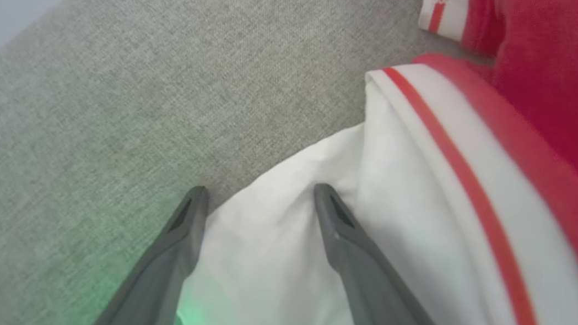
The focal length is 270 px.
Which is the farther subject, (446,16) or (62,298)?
(446,16)

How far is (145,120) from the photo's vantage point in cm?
10.5

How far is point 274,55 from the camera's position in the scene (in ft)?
0.377

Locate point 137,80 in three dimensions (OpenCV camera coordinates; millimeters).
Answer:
(-64, -35, 108)

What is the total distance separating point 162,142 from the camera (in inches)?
4.13

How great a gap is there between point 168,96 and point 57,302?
0.086 metres

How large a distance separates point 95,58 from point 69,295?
0.313 feet

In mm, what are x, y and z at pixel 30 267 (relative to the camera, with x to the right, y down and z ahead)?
(-95, 39, 91)

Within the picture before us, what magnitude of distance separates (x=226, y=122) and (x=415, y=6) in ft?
0.337

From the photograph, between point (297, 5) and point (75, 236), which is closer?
point (75, 236)

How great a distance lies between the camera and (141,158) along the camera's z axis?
103 millimetres

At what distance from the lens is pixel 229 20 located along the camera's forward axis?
11.8 cm

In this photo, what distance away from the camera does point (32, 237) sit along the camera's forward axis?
0.093 m

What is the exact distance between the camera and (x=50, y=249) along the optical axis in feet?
0.305

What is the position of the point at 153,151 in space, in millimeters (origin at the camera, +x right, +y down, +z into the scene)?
(-54, -4, 104)

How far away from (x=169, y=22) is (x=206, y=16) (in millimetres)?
17

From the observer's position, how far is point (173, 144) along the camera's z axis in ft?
0.346

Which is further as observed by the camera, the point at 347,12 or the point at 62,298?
the point at 347,12

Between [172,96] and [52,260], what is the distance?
76mm

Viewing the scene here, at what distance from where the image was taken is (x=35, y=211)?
9.5cm
